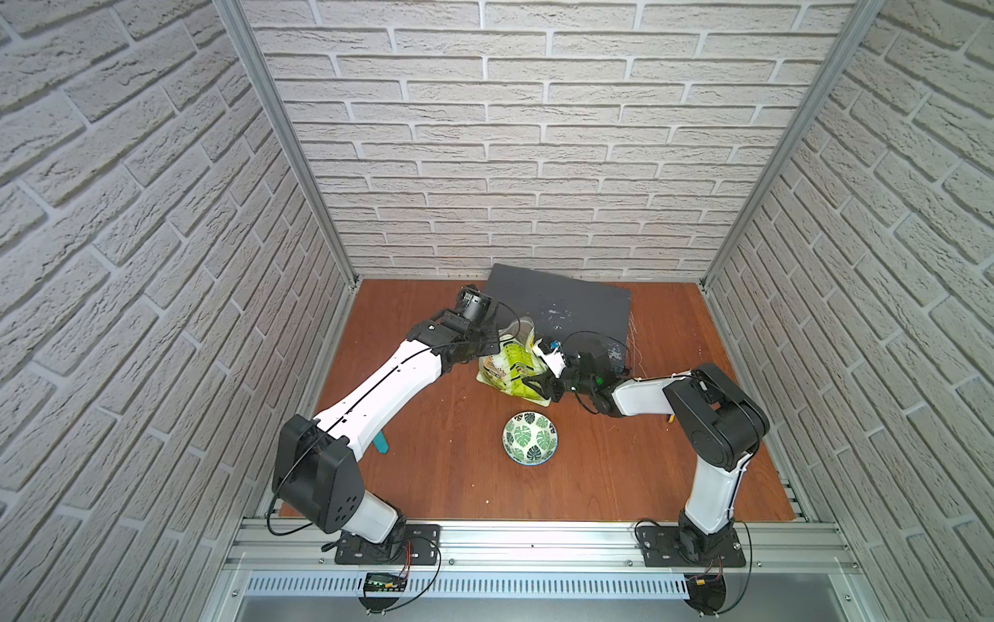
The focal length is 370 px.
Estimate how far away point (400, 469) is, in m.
0.848
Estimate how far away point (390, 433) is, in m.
0.901
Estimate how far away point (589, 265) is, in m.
1.236
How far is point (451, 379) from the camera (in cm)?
100.2
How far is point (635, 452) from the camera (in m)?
0.880
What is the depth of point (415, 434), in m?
0.903
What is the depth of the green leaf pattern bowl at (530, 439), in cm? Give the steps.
Edge pixels: (502, 439), (558, 439)
Real size ≈ 13.0 cm
Size in pixels = 558 - 502 = 56 px
Distance from the camera = focal length · real size / size in pixels = 370 · 13.0 / 56 = 85.9 cm
